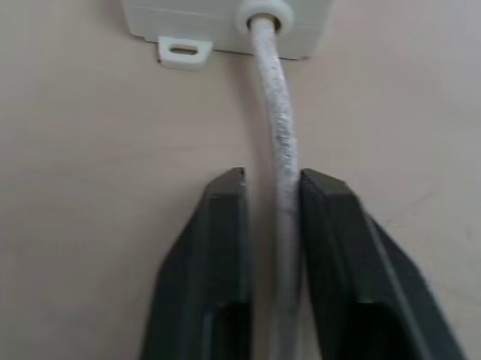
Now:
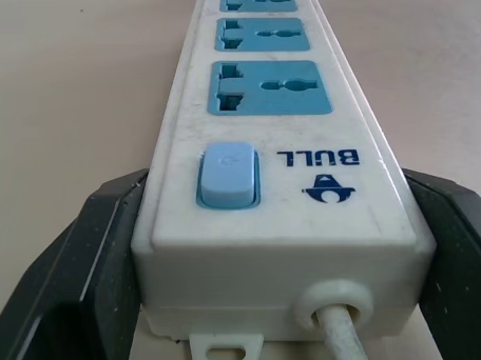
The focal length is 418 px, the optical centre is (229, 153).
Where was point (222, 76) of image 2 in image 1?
out of view
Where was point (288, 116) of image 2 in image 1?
out of view
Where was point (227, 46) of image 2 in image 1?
out of view
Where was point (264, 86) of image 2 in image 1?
out of view
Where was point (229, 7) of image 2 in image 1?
out of view
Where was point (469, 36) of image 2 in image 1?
out of view
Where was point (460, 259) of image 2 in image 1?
on the gripper
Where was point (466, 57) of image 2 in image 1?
out of view
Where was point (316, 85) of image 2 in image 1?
out of view
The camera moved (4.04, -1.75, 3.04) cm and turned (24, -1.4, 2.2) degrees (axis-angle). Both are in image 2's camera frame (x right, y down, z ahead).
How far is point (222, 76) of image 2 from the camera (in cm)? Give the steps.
Same point in image 1: out of view, so can't triangulate
Depth by eye ≈ 13.1 cm
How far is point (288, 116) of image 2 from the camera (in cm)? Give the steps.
Same point in image 1: out of view, so can't triangulate
Depth by eye ≈ 10.8 cm
